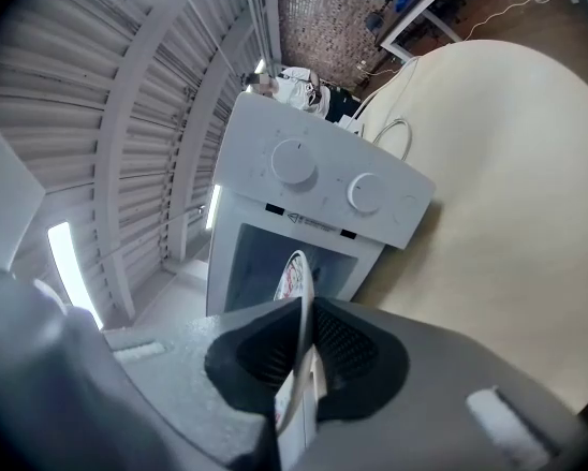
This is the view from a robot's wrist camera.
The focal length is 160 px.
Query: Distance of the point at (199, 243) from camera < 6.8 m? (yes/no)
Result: yes
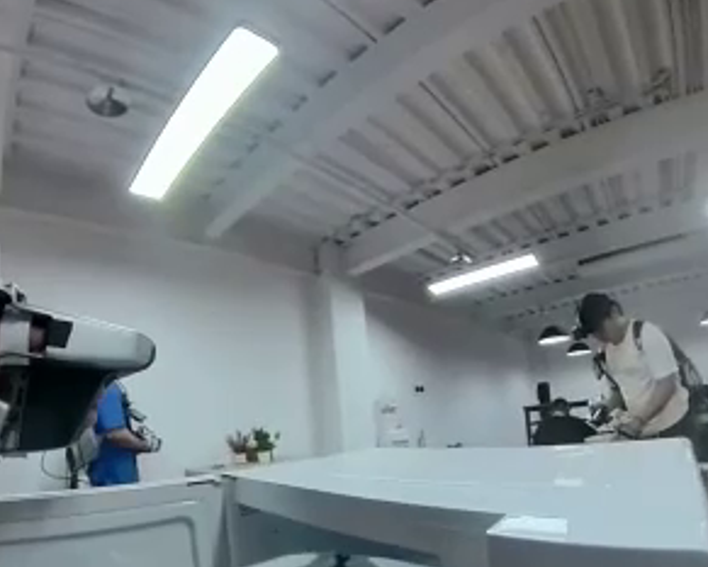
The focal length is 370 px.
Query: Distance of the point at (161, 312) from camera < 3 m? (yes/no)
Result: yes
